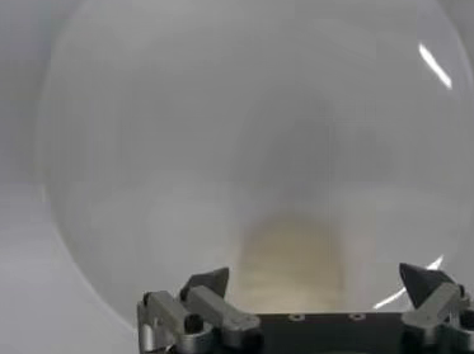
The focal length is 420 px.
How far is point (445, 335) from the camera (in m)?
0.152
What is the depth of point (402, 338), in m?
0.151
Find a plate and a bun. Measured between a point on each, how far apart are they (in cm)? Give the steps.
Plate: pixel (142, 128), depth ≈ 28.3 cm
Bun: pixel (292, 258), depth ≈ 32.0 cm
Gap across the image ≈ 13.8 cm
Depth gap = 32.0 - 28.3 = 3.7 cm
Distance = √(gap across the image² + depth gap²) = √(13.8² + 3.7²) = 14.3 cm
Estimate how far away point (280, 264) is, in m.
0.318
